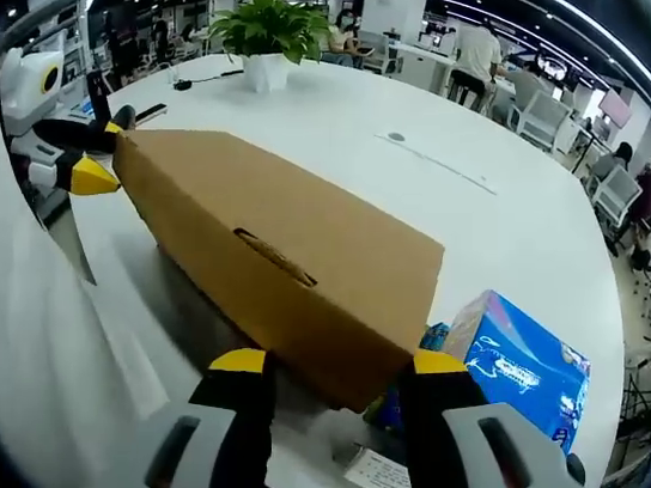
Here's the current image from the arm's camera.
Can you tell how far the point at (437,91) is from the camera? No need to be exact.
Around 242 centimetres.
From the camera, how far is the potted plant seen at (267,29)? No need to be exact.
Around 47 centimetres.
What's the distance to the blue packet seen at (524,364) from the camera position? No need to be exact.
Around 11 centimetres.
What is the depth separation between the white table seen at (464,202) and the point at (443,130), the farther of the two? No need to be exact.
Around 19 centimetres.
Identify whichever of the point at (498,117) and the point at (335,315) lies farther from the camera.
The point at (498,117).
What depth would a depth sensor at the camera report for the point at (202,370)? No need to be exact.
Around 20 centimetres.
